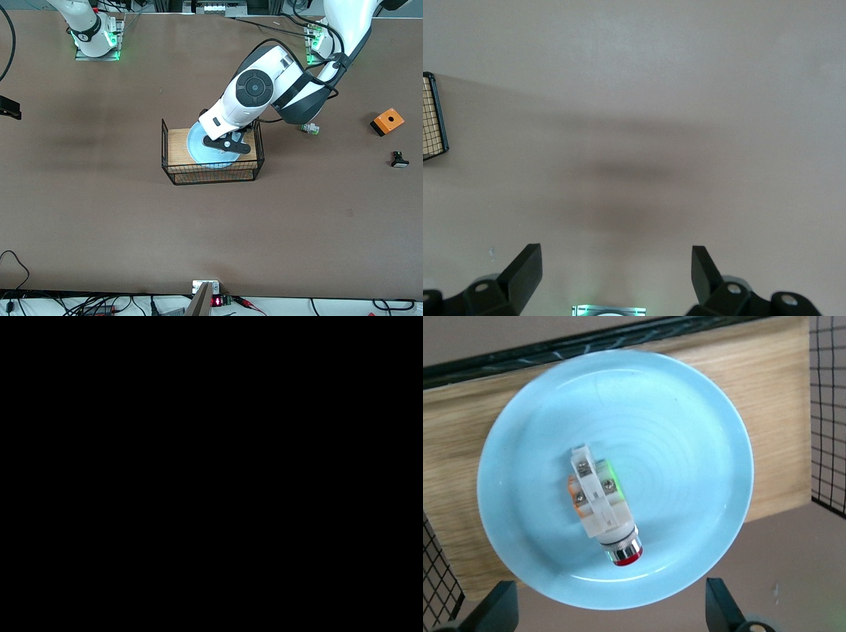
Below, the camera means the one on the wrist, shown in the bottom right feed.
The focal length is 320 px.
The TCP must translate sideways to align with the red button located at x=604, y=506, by 0.7 centimetres left.
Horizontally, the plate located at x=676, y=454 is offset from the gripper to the right.
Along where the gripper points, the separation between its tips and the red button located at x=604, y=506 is 3.1 centimetres.
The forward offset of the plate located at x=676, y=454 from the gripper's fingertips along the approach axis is 7.5 centimetres.
